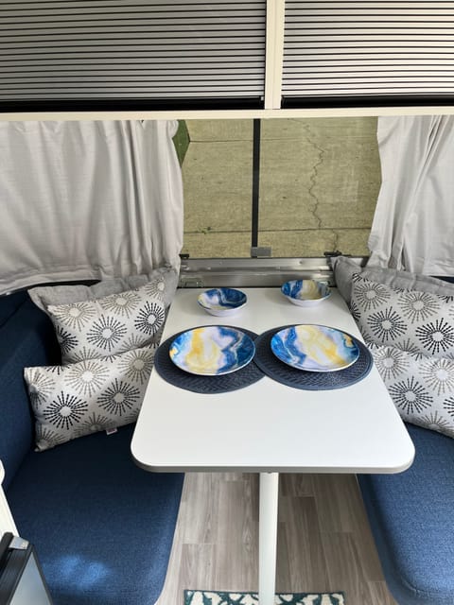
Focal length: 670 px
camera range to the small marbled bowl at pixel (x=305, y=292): 2.4 m
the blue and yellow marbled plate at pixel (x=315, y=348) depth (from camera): 2.0 m
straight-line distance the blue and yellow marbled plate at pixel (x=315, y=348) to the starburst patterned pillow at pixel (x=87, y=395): 0.7 m
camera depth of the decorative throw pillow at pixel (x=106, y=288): 2.3 m
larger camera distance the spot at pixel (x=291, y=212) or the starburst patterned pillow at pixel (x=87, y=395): The spot at pixel (x=291, y=212)
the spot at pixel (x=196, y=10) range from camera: 1.4 m
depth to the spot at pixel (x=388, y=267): 2.4 m
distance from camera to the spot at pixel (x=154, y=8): 1.4 m
